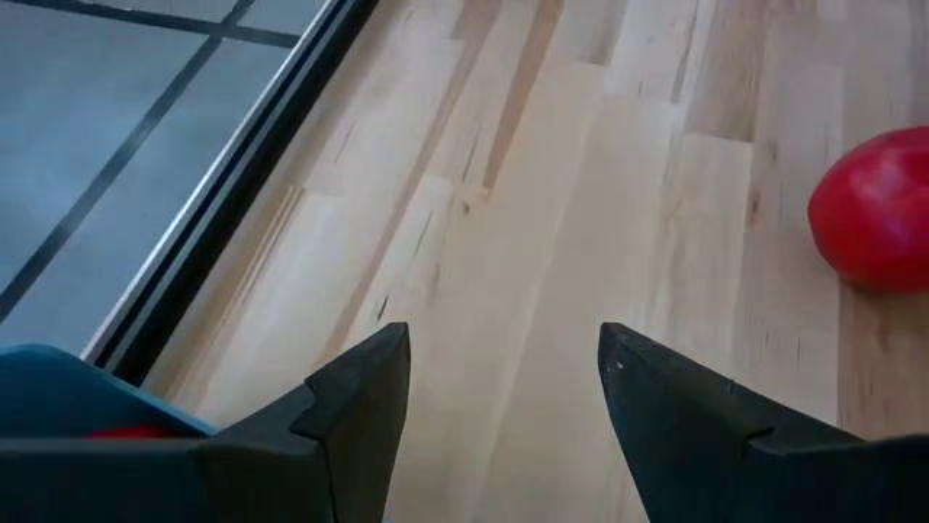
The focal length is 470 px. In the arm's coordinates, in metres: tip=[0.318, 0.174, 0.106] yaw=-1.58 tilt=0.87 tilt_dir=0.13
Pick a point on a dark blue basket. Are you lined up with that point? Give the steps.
Dark blue basket: pixel (60, 385)
Going straight down, the gripper lands at: (532, 433)
Offset right in the picture ≈ -0.181 m
Offset up in the picture ≈ 0.011 m
Picture right, in the arm's axes = (cos(yaw), sin(yaw)) = (cos(-1.58), sin(-1.58)) = (-0.009, -1.000)
Picture up, in the arm's axes = (-sin(yaw), cos(yaw)) = (1.000, -0.009)
Move = offset right × picture right + offset up × picture up = -0.181 × (-0.009, -1.000) + 0.011 × (1.000, -0.009) = (0.013, 0.181) m
Target = tip + move = (0.318, 0.174) + (0.013, 0.181) = (0.331, 0.355) m
Distance to move = √(0.013² + 0.181²) = 0.181 m
Lined up (within 0.02 m)? 0.181 ≥ 0.02, so no
